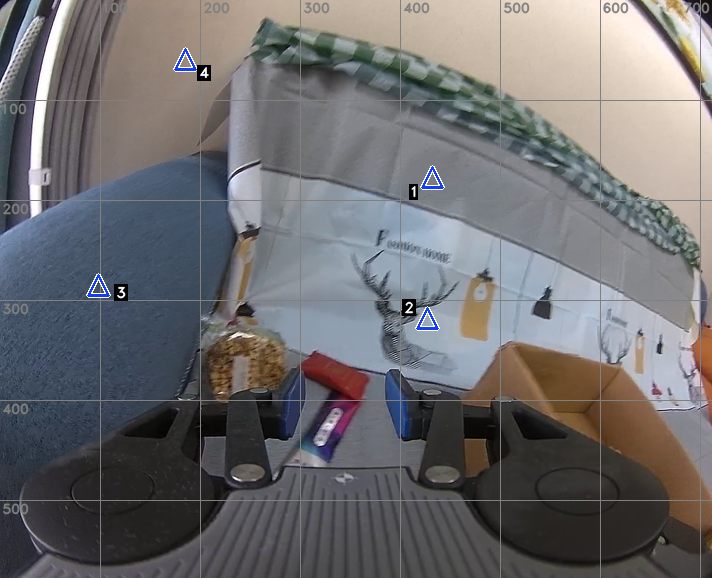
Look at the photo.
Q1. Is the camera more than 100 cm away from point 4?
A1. No.

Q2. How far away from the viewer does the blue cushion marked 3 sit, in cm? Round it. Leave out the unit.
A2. 16

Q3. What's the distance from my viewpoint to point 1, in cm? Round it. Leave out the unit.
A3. 51

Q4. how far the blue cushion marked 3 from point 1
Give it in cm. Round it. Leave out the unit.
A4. 50

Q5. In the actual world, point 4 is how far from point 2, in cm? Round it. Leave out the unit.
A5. 74

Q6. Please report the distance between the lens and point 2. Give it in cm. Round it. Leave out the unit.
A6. 54

